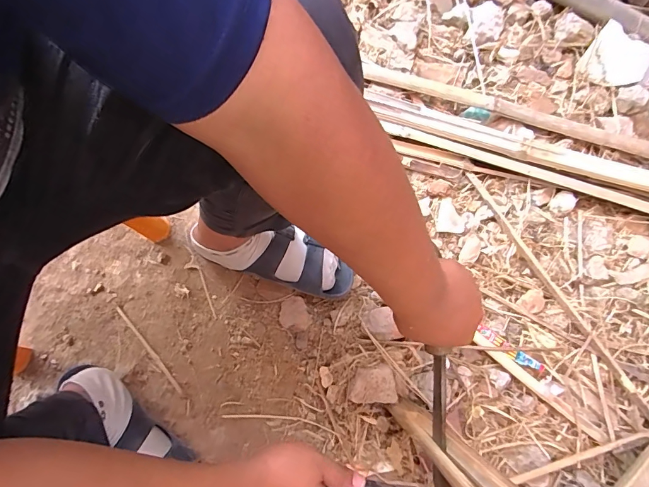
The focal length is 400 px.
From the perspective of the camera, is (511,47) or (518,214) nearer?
(518,214)

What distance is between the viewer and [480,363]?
0.63 meters

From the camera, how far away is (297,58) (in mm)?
205

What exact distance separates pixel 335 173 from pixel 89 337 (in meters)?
0.60

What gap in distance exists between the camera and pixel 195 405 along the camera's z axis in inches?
24.25

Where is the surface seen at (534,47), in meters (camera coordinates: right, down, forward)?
(0.425, -0.394, 0.800)

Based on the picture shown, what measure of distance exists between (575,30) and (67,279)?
106.6 cm

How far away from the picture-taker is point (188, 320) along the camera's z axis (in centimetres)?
66.5

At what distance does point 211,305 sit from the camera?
2.210 ft

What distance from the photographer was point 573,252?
693mm

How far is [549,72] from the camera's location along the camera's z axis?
2.641 ft

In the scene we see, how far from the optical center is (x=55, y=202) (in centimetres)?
33.2

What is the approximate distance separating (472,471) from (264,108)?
40.9 centimetres

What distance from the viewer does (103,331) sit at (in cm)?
65.1

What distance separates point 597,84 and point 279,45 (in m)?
0.83

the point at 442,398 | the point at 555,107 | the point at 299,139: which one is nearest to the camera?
the point at 299,139

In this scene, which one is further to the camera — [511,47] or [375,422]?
[511,47]

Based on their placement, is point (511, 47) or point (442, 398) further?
point (511, 47)

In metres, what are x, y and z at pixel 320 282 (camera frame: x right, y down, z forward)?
(-0.005, 0.064, 0.641)

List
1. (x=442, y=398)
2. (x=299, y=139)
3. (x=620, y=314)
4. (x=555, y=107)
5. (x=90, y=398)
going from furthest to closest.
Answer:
1. (x=555, y=107)
2. (x=620, y=314)
3. (x=90, y=398)
4. (x=442, y=398)
5. (x=299, y=139)

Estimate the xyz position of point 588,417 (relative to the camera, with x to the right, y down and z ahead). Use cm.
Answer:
(41.8, 27.4, 59.9)

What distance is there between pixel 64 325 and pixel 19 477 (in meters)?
0.49

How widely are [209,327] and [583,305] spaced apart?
638 mm
